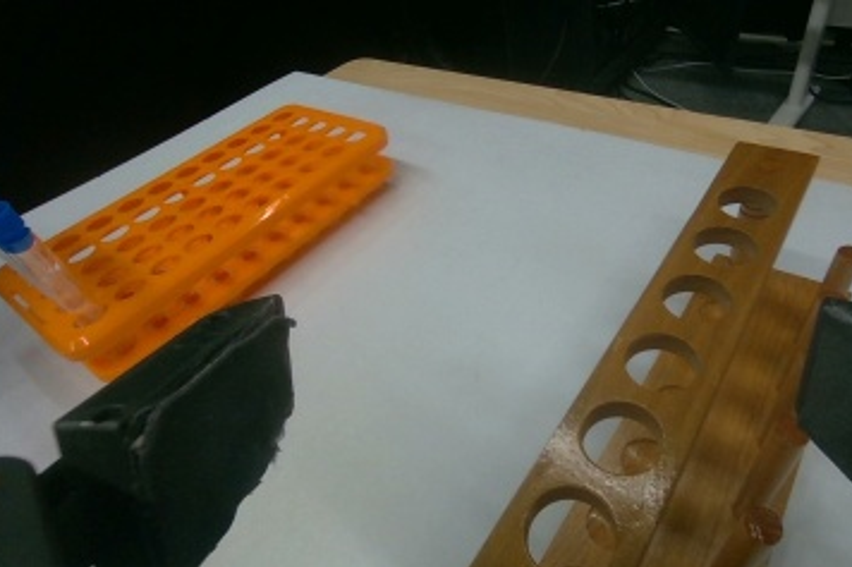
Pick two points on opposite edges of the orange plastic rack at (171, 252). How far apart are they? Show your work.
True size: about 23.9 cm
Edge pixels: (41, 332), (381, 128)
Size in the image = sqrt((381 - 41)^2 + (332 - 128)^2) = 397 px
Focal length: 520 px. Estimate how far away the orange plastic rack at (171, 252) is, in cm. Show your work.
Depth = focal length * true size / size in the image = 520 * 23.9 / 397 = 31.3 cm
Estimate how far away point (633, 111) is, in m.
0.48
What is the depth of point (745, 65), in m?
1.78
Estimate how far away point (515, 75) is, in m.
1.56
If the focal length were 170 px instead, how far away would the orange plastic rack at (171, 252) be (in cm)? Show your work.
Depth = focal length * true size / size in the image = 170 * 23.9 / 397 = 10.2 cm
